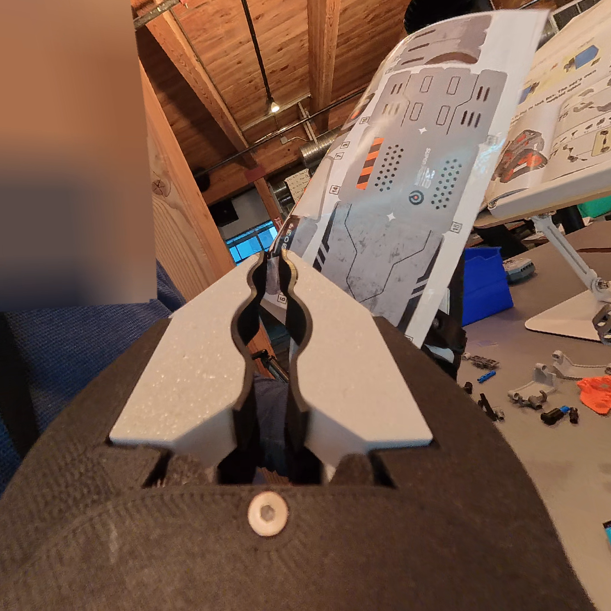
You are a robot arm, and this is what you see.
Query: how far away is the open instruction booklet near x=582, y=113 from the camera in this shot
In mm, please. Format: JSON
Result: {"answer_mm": 390}
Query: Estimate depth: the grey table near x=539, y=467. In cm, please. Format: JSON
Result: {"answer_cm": 28}
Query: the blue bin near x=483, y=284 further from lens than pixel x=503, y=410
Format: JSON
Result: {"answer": true}
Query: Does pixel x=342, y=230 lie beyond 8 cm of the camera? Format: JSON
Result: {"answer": true}
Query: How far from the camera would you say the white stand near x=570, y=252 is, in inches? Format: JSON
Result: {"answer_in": 18}
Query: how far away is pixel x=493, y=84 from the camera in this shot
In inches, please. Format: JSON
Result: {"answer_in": 5}
